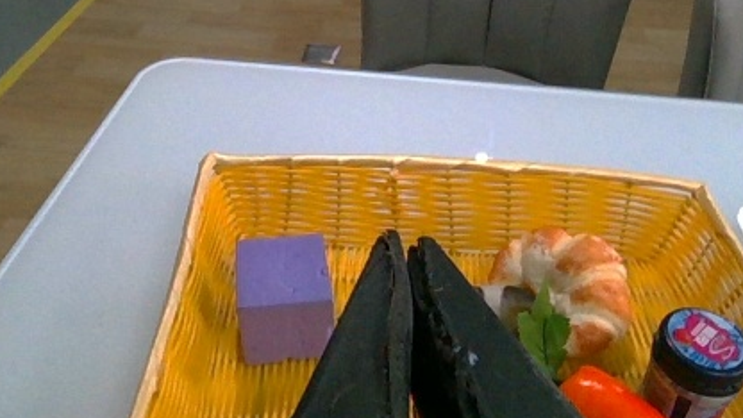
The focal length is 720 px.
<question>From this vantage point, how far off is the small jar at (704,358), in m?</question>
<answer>0.378 m.</answer>
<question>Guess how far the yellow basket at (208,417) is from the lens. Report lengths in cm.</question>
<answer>43.0 cm.</answer>
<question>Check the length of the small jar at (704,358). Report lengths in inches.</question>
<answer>2.5 in.</answer>
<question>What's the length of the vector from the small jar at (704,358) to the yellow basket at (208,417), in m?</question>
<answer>0.285 m.</answer>
